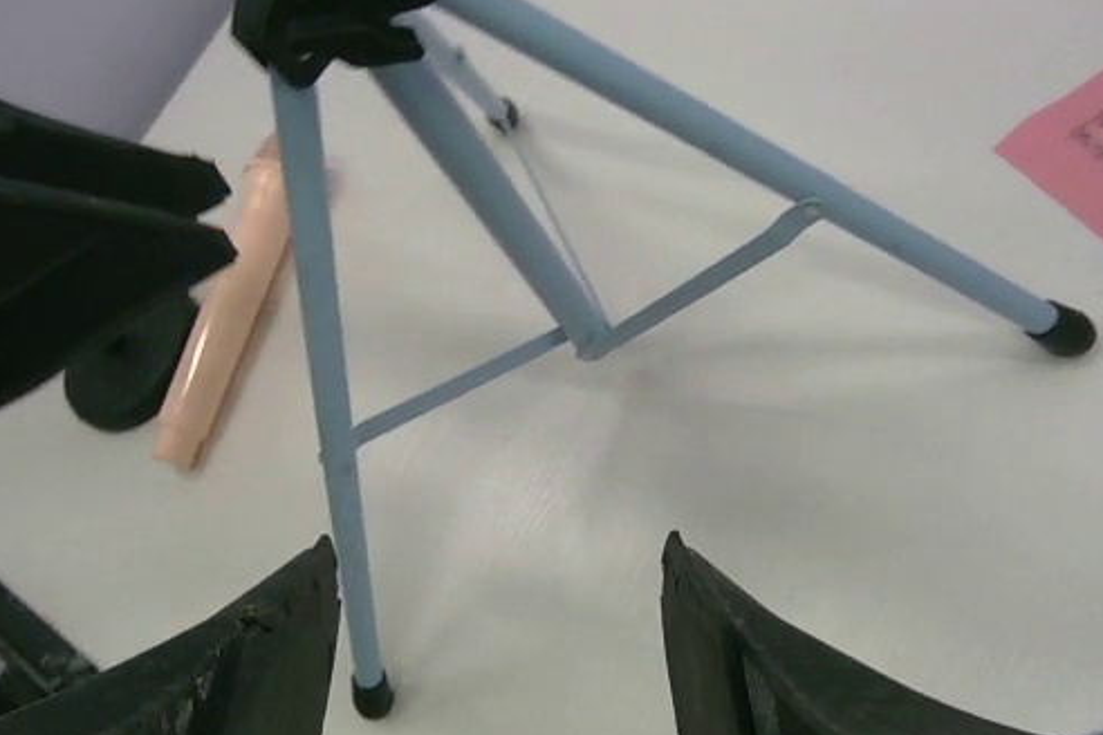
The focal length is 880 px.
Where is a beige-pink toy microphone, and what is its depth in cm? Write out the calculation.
Pixel: (227, 317)
Opposite edges: (208, 296), (259, 313)
Apparent span = √((259 − 208)² + (313 − 296)²) = 54 px
Real span ≈ 3.3 cm
Depth = focal length × real span ÷ apparent span = 880 × 3.3 ÷ 54 = 53.8 cm
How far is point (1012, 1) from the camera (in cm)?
44.8
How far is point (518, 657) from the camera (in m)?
0.420
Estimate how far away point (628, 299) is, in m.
0.474
